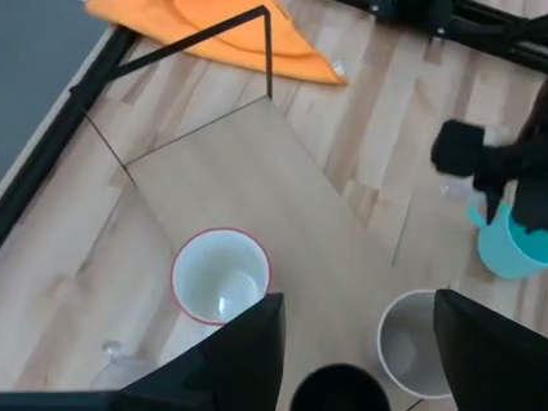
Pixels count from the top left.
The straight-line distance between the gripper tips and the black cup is 25.4 cm.
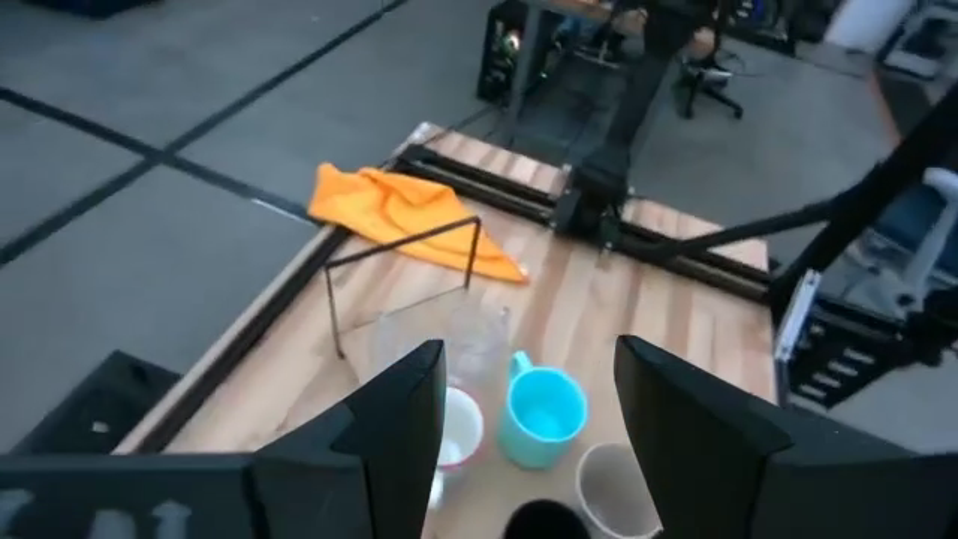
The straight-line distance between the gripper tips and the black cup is 35.8 cm.
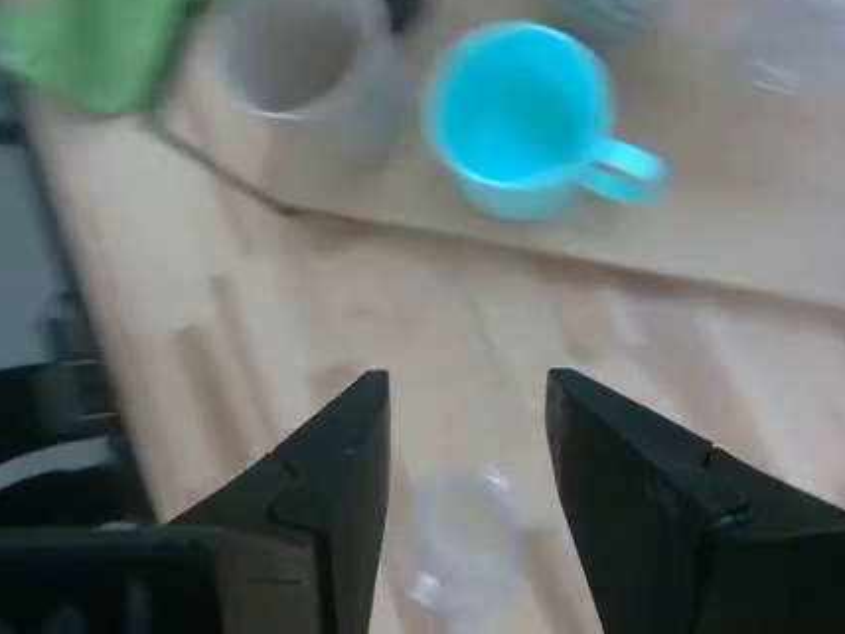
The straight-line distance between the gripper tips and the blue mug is 31.0 cm.
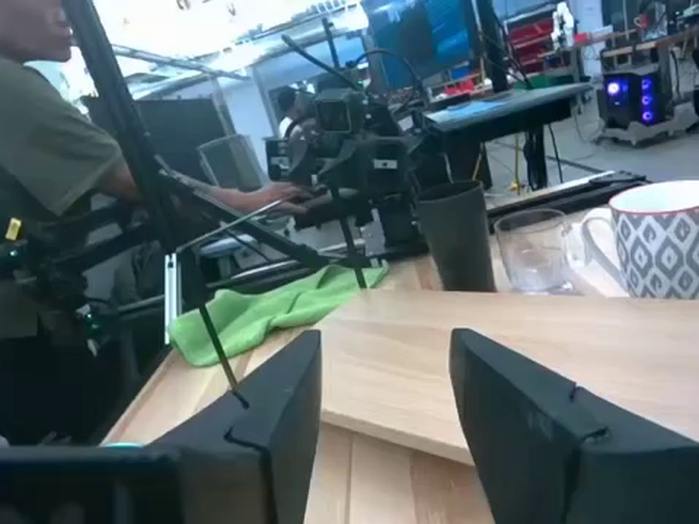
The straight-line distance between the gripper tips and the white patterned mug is 35.7 cm.
